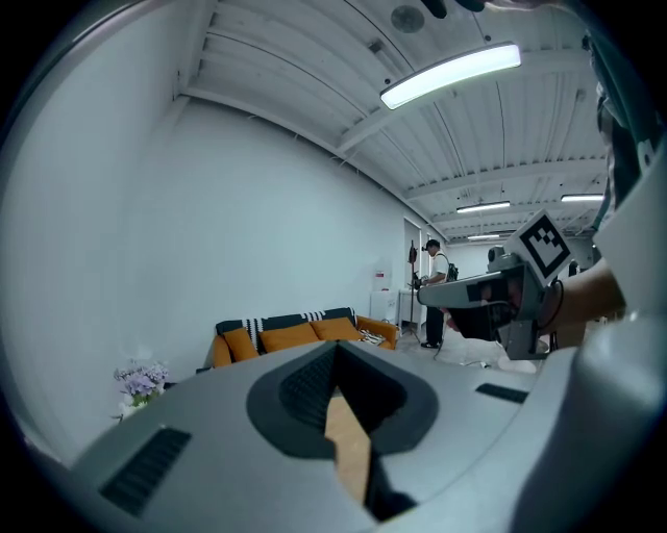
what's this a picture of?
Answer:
a wide-angle shot from a gripper in a white industrial-looking room, with a couch by the wall and a person standing in the background.
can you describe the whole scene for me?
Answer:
it's a fisheye view of a big white room with a beamed ceiling and long strip lights. an orange-brown couch with cushions sits along the wall, with pale purple flowers off to the left, and a person stands further back on the right. up close there's a grey gripper, plus someone's arm by another device with a black and white square marker on it.
What is the depth separation between the spot at (304, 311) and the spot at (450, 247), the farther of the two, in meters? Roughly is fine. Tell me briefly.
Answer:
Something like 3.6 m.
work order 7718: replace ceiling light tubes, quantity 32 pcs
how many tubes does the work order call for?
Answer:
32 pcs
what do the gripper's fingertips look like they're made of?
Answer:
the dark part looks like black plastic or rubber.
whats closer to the camera the sofa located at (297, 334) or the spot at (336, 206)
Tell me briefly.
Answer:
I'd say the sofa located at (297, 334).
Check whether the distance from the camera to the spot at (323, 208) exceeds 4 m.
Answer:
No
The spot at (217, 160) vs the spot at (364, 221): is the first one nearer the camera?
Answer:
Yes
